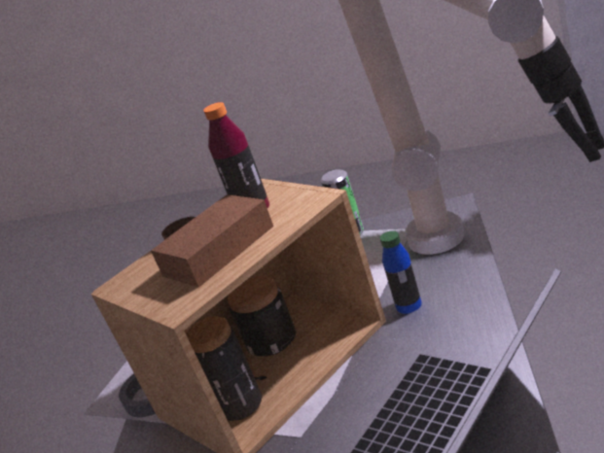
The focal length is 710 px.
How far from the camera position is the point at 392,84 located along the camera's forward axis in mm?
1154

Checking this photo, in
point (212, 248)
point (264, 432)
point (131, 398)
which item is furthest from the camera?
point (131, 398)

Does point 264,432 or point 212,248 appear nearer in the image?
point 212,248

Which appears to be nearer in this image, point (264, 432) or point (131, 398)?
point (264, 432)

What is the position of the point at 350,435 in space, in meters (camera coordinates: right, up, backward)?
(0.065, -0.279, -0.949)

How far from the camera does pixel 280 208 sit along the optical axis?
1.06 m

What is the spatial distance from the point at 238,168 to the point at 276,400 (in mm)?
346

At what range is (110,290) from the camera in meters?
1.00

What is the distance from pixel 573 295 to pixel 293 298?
1403 mm

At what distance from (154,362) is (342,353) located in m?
0.29

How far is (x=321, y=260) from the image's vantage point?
45.91 inches

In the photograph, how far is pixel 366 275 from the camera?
1.11 metres

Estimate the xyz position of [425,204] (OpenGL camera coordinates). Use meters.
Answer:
(0.216, 0.038, -1.255)

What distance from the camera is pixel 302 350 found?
113.8 centimetres

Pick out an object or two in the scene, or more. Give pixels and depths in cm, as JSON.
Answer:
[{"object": "laptop", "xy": [392, 432], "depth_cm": 93.2}, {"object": "jar", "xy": [262, 316], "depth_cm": 110.9}, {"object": "bottle", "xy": [400, 273], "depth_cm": 112.2}, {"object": "box", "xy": [212, 239], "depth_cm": 93.6}]

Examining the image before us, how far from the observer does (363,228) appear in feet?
4.67

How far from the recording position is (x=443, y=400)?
3.128ft

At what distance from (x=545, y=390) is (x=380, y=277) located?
101.0 cm
